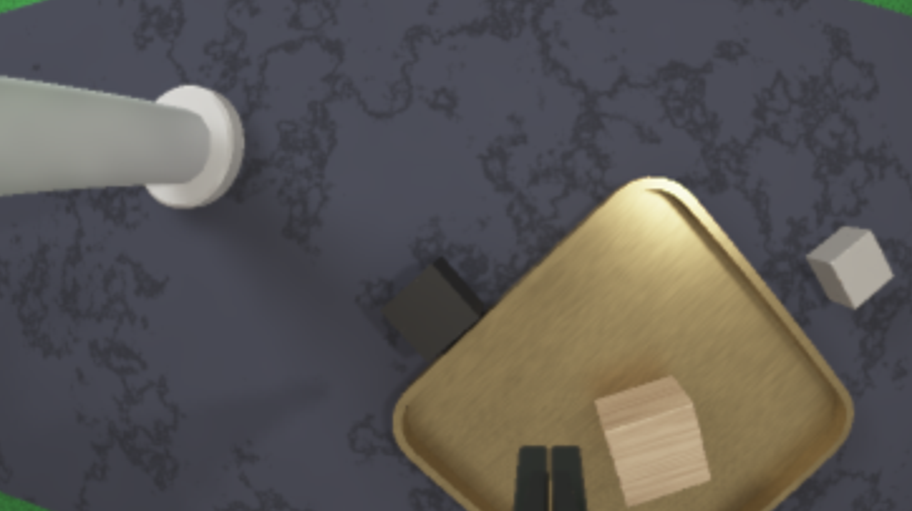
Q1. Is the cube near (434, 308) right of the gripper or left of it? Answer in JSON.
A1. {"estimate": "left"}

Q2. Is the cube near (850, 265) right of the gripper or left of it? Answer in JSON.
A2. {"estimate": "right"}

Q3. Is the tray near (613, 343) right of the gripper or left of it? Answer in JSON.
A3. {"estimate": "right"}

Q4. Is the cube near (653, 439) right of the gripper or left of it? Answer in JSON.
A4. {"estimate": "right"}

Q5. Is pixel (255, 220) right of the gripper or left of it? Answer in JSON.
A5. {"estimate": "left"}

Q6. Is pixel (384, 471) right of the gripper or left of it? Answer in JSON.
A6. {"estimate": "left"}

